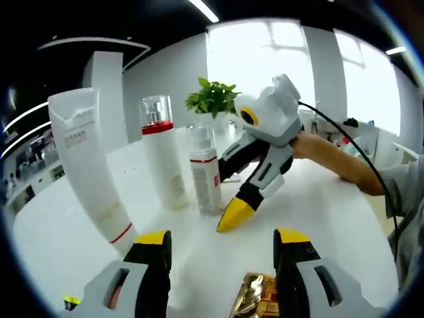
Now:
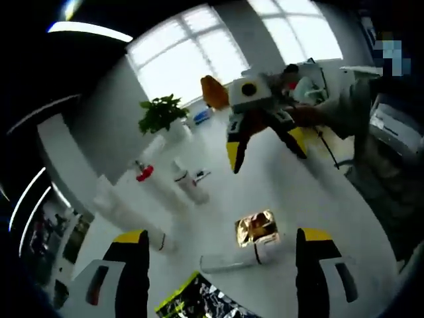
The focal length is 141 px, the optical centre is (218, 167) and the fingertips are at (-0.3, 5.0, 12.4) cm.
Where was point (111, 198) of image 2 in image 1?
[79, 122]
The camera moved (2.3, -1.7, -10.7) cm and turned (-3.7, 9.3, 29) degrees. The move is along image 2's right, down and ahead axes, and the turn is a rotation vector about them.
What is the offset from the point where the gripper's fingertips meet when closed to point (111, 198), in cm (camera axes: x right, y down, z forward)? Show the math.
Same point in image 1: (79, 122)
Lens distortion: too large to triangulate
Estimated depth ≈ 16.1 cm
Right of the camera ≈ -16.0 cm
Down from the camera ≈ 4.6 cm
From the fingertips = (right, down, depth) - fingertips = (-16.0, 4.6, 16.1) - (-0.3, 5.0, 12.4) = (-15.7, -0.4, 3.7) cm
Would the fingertips close on that exact spot? no
